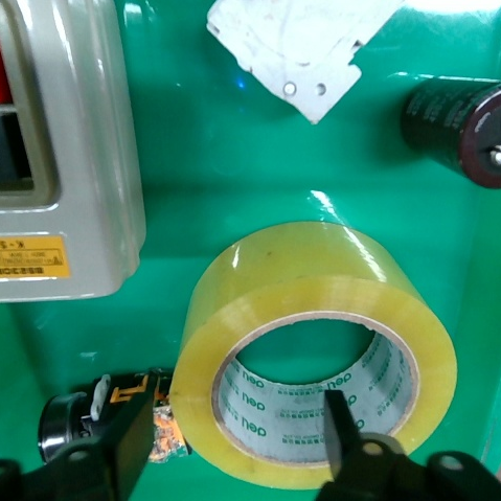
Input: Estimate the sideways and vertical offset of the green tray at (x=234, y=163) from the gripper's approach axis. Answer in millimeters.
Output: left 2, up 98
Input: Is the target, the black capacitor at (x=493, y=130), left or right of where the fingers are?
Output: right
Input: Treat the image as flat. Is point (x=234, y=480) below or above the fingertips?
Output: below
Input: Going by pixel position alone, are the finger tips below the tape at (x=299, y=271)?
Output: yes
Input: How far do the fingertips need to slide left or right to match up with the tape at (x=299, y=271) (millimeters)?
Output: right 22
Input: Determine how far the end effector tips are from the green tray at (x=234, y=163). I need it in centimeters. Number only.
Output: 9.9
